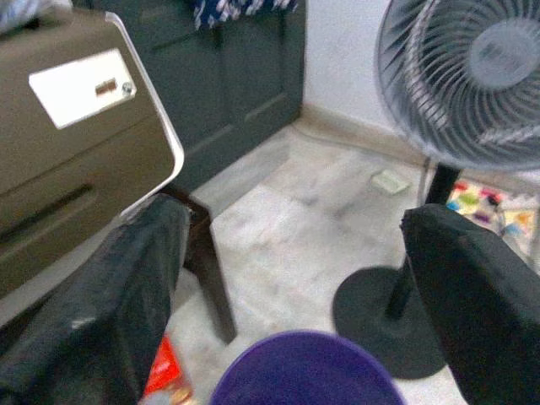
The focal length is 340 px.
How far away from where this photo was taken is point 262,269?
3.165ft

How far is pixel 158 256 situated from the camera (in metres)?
0.08

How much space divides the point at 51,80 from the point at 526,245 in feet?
3.77

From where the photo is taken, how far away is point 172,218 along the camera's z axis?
8.7cm

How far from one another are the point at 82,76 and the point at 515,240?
3.641 ft

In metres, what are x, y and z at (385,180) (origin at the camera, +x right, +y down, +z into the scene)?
(0.404, -0.072, 1.197)

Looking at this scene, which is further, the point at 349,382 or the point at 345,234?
the point at 345,234

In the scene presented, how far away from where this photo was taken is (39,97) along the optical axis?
1.083 ft

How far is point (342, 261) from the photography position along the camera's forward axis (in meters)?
0.97

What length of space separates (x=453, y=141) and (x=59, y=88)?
0.44 m

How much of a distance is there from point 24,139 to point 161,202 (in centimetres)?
31.6

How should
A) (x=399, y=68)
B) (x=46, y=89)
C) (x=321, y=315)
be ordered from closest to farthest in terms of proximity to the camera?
(x=46, y=89), (x=399, y=68), (x=321, y=315)

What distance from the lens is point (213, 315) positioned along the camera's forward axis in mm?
752

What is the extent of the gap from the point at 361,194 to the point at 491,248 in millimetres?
1121

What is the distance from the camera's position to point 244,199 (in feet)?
3.85

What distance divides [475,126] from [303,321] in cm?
61.7

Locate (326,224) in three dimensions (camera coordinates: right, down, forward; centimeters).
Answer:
(18.0, 7.0, 107.2)

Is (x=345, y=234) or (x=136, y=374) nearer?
(x=136, y=374)

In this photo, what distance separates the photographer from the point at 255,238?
1047 mm

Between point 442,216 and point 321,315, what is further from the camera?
point 321,315

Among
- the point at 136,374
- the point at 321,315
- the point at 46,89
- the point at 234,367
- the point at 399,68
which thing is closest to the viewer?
the point at 136,374

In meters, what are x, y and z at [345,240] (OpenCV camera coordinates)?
(0.226, 0.114, 1.020)

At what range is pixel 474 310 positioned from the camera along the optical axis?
0.07m
